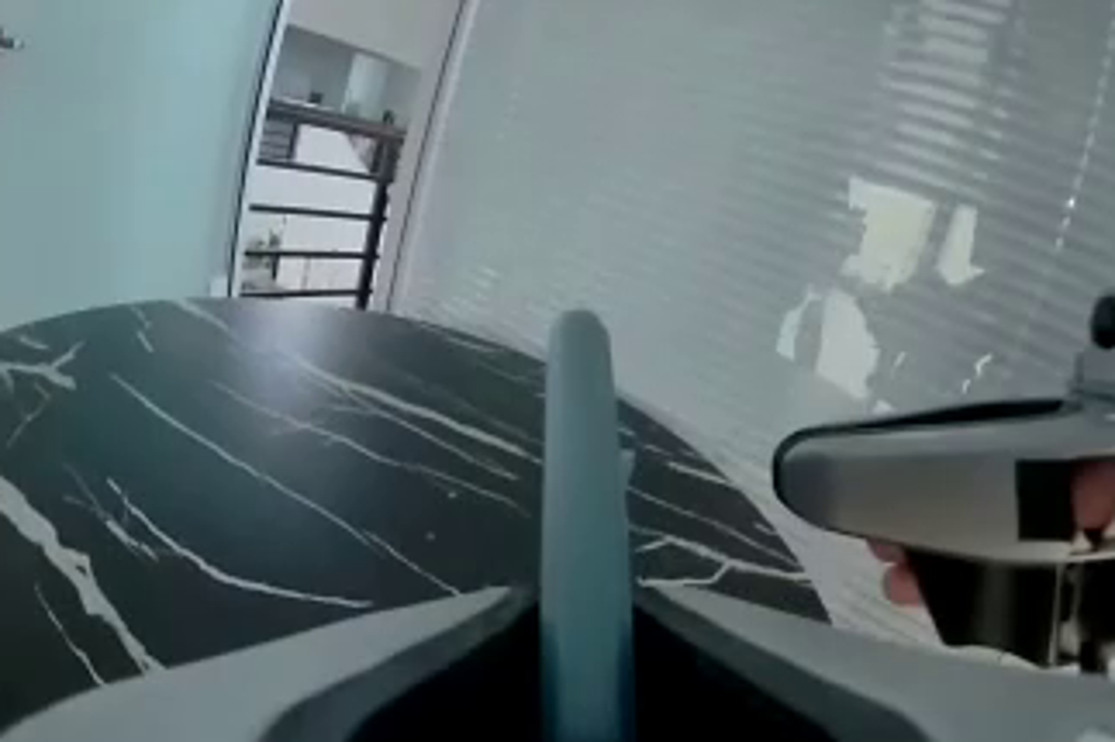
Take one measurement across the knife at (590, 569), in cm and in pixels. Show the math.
True size ≈ 1.8 cm
Endpoints: (540, 569), (629, 569)
Size in pixels = 629 - 540 = 89 px
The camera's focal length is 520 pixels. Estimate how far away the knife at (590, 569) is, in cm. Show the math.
Depth = focal length · true size / size in pixels = 520 · 1.8 / 89 = 10.5 cm
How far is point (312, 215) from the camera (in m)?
1.929
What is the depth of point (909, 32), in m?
0.469
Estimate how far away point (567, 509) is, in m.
0.105
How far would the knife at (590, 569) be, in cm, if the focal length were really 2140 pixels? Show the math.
Depth = focal length · true size / size in pixels = 2140 · 1.8 / 89 = 43.3 cm
